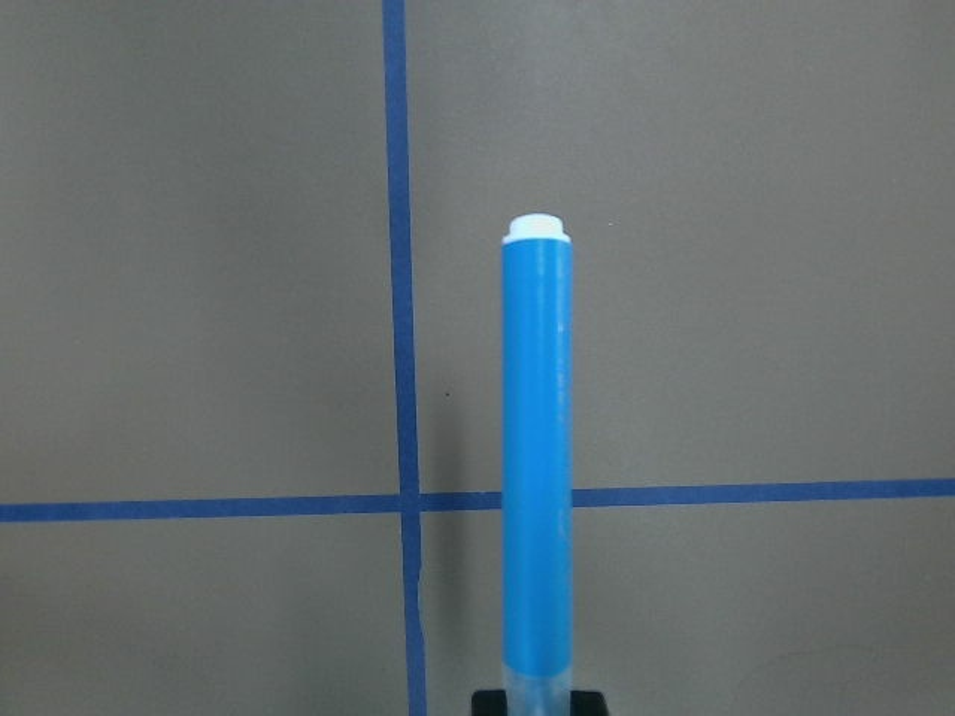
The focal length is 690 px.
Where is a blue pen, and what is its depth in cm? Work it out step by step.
Position in the image: (536, 446)
Endpoints: (502, 465), (571, 464)
Apparent size = √((571 - 502)² + (465 - 464)²) = 69 px
Actual size ≈ 1.4 cm
Depth = focal length × actual size / apparent size = 690 × 1.4 / 69 = 14.0 cm
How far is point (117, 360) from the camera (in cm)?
34.2
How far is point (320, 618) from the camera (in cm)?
36.7
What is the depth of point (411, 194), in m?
0.33
